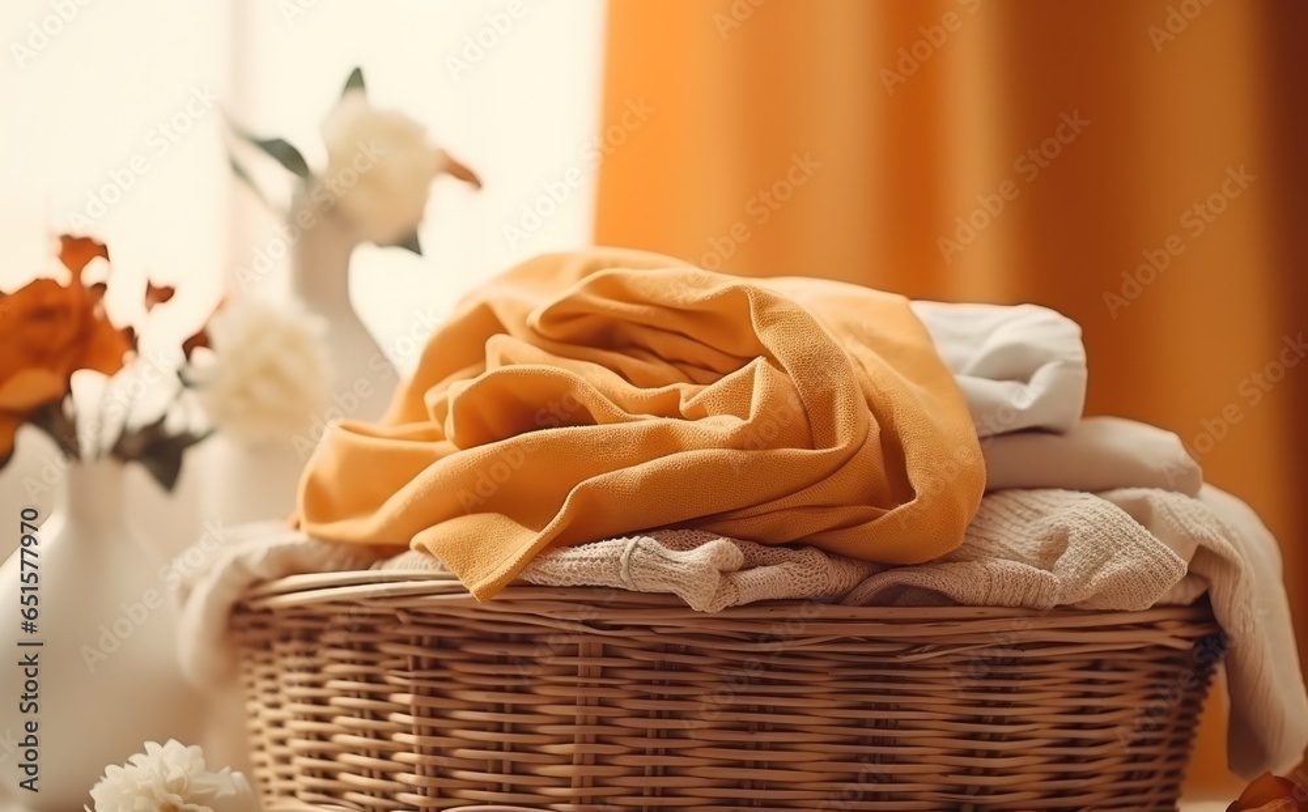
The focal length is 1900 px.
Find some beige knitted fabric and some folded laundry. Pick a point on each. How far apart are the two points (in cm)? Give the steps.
Beige knitted fabric: at (688, 569), depth ≈ 78.2 cm
Folded laundry: at (659, 422), depth ≈ 83.6 cm
Gap in the image plane ≈ 6.1 cm
Depth gap = 83.6 − 78.2 = 5.4 cm
Total distance = √(gap in the image plane² + depth gap²) = √(6.1² + 5.4²) = 8.1 cm
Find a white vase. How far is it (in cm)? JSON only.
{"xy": [338, 310], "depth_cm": 109.5}
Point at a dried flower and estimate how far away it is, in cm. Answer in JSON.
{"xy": [368, 168], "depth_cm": 107.6}
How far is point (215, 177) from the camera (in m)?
1.22
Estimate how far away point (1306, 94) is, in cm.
139.5
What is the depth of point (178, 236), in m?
1.20
